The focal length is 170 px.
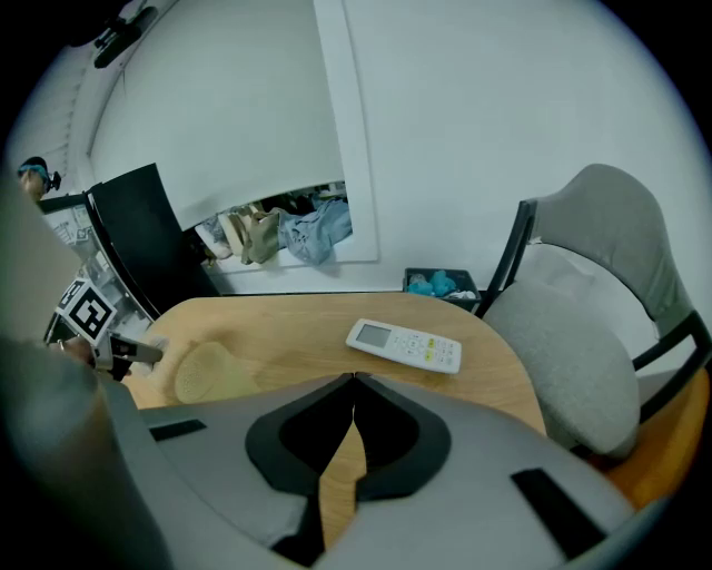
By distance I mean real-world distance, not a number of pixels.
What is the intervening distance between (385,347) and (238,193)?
1103 mm

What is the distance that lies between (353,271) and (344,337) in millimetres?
562

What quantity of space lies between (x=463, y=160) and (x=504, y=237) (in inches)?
15.49

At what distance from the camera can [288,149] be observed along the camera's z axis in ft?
2.113

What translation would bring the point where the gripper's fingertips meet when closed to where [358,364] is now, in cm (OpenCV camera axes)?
(0.9, 6.4, 13.7)

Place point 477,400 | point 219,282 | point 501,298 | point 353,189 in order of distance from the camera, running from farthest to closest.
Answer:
point 219,282, point 353,189, point 501,298, point 477,400

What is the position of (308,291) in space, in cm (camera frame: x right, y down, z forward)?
(-27.5, 2.2, 93.4)

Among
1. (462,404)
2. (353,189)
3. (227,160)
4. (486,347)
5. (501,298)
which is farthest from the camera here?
(227,160)

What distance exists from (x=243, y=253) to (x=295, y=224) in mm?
293

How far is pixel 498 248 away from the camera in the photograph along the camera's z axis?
64.5 cm

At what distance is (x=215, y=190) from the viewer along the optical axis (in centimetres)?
76.9

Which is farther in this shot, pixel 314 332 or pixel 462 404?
pixel 314 332

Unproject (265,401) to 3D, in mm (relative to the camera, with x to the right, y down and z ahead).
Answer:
(-44, 54, 65)

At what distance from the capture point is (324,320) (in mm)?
318

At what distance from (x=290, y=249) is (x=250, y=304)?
0.447 meters

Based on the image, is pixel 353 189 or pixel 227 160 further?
pixel 227 160

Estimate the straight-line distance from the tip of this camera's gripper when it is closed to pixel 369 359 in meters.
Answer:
0.156

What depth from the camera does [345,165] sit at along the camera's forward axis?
0.527 metres

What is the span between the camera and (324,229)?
2.386 ft

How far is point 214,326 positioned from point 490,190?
0.995 metres

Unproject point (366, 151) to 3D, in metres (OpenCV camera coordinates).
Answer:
(0.031, -0.468, 0.494)

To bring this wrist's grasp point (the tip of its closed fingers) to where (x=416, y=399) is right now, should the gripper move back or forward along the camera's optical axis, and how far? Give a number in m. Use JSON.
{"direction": "back", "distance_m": 0.034}

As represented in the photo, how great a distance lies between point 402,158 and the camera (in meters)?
0.500

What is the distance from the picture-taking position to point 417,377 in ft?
0.712

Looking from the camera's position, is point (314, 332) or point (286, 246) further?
point (286, 246)

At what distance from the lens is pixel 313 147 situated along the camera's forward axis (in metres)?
0.637

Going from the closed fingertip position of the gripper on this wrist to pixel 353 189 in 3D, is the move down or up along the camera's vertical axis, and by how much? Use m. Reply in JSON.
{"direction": "up", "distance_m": 0.418}
